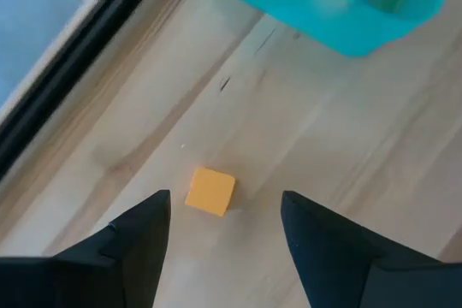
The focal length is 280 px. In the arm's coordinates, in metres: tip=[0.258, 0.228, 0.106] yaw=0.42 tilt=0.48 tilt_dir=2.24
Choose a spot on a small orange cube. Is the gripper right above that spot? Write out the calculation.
Small orange cube: pixel (210, 190)
Going straight down, the gripper lands at: (236, 196)
Gap right in the image ≈ -0.019 m
Gap up in the image ≈ 0.005 m
Image right, in the arm's axes = (cos(yaw), sin(yaw)) = (cos(0.42), sin(0.42)) = (0.913, 0.408)
Image up, in the arm's axes = (-sin(yaw), cos(yaw)) = (-0.408, 0.913)
Move = gap right × image right + gap up × image up = -0.019 × (0.913, 0.408) + 0.005 × (-0.408, 0.913) = (-0.019, -0.003) m
New position = tip + move = (0.258, 0.228) + (-0.019, -0.003) = (0.239, 0.225) m
Distance to move = √((-0.019)² + (-0.003)²) = 0.019 m
Lined up (within 0.02 m)? 0.019 < 0.02, so yes
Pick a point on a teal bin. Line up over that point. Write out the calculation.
Teal bin: pixel (340, 20)
Going straight down, the gripper lands at: (236, 196)
Gap right in the image ≈ 0.073 m
Gap up in the image ≈ 0.120 m
Image right, in the arm's axes = (cos(yaw), sin(yaw)) = (cos(0.42), sin(0.42)) = (0.913, 0.408)
Image up, in the arm's axes = (-sin(yaw), cos(yaw)) = (-0.408, 0.913)
Move = gap right × image right + gap up × image up = 0.073 × (0.913, 0.408) + 0.120 × (-0.408, 0.913) = (0.018, 0.139) m
New position = tip + move = (0.258, 0.228) + (0.018, 0.139) = (0.276, 0.367) m
Distance to move = √(0.018² + 0.139²) = 0.140 m
Lined up before moving (within 0.02 m)? 0.140 ≥ 0.02, so no
